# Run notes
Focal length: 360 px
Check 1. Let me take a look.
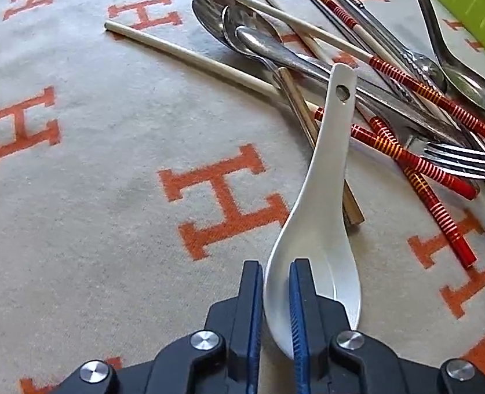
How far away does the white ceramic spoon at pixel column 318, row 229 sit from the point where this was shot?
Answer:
roughly 0.133 m
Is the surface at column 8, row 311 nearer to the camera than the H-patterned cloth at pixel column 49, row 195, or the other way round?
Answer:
the surface at column 8, row 311
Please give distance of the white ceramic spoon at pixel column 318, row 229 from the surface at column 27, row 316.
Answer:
roughly 0.123 m
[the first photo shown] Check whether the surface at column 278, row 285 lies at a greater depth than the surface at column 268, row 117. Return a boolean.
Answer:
false
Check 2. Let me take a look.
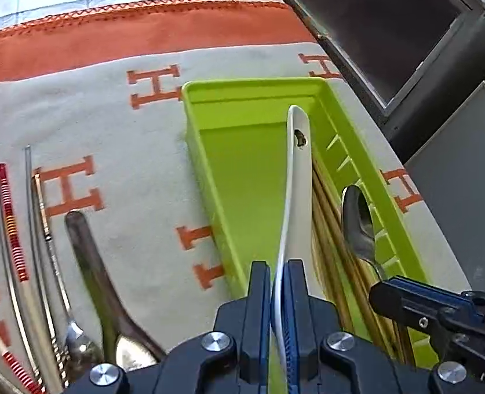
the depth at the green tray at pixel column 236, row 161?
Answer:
roughly 0.265 m
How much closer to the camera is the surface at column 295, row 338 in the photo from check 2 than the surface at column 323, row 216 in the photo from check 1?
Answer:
0.049 m
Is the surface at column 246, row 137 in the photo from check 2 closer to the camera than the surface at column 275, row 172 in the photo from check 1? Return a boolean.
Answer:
false
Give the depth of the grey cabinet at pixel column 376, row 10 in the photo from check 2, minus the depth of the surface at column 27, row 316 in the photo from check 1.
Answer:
0.497 m
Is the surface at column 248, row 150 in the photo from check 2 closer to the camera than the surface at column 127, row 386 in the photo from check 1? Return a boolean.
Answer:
false
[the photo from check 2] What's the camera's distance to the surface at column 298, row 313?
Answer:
roughly 0.092 m
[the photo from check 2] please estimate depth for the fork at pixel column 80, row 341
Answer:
roughly 0.179 m
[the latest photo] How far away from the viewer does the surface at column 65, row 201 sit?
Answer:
roughly 0.221 m
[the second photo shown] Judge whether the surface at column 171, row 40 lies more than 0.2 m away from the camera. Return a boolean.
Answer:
true
